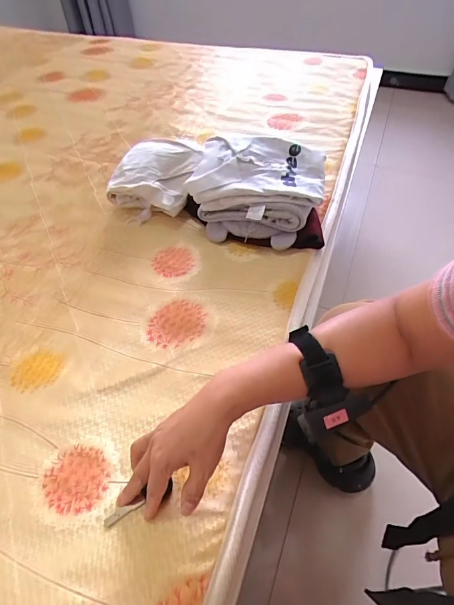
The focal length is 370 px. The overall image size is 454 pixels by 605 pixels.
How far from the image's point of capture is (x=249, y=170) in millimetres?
617

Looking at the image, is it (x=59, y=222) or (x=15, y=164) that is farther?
(x=15, y=164)

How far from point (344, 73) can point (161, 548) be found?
120.7cm

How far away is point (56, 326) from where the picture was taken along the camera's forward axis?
551mm

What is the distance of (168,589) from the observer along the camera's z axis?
13.41 inches

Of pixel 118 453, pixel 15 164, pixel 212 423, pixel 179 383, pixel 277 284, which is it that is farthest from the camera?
pixel 15 164

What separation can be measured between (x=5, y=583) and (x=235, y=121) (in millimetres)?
948

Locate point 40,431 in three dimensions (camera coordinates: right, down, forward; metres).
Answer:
(-0.221, 0.153, 0.442)

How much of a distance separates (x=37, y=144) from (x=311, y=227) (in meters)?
0.70

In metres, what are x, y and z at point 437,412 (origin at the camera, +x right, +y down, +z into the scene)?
(0.230, 0.120, 0.407)

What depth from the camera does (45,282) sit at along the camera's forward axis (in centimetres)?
61.0

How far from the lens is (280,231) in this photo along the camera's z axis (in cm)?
61.3

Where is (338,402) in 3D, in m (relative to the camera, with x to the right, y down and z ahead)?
(0.111, 0.100, 0.373)

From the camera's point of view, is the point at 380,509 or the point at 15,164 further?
the point at 15,164

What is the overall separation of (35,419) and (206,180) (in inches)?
16.77

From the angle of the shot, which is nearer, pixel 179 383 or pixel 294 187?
pixel 179 383

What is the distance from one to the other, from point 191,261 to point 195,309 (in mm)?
106

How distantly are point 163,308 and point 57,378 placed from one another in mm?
173

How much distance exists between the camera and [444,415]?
1.324 ft

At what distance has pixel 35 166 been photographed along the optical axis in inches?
32.19

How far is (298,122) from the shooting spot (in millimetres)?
910

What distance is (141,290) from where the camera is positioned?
1.919ft

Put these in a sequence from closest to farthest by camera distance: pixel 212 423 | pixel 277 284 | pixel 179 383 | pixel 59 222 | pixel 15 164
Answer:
pixel 212 423
pixel 179 383
pixel 277 284
pixel 59 222
pixel 15 164
